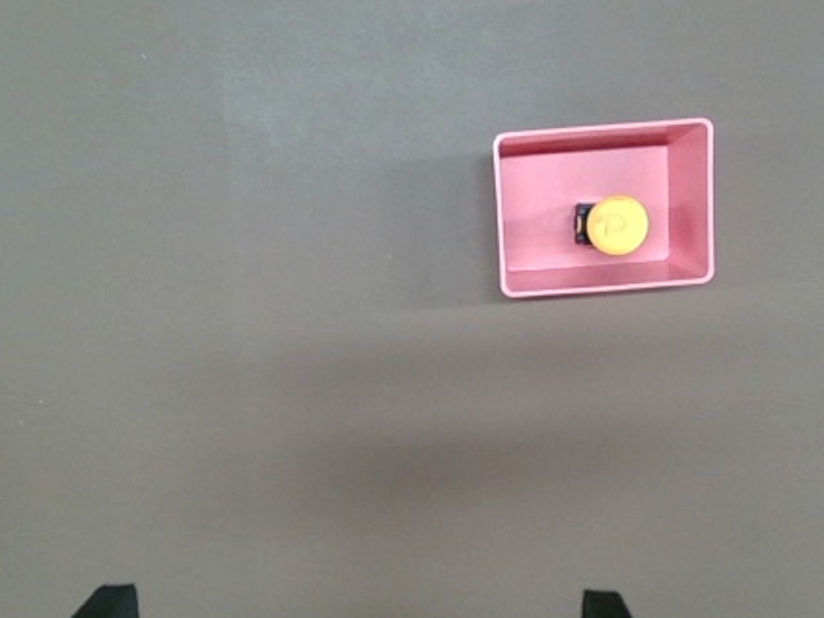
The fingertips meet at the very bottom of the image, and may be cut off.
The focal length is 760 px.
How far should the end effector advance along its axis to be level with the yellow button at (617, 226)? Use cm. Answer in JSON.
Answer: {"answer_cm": 33.7}
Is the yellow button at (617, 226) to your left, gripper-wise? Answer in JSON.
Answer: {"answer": false}
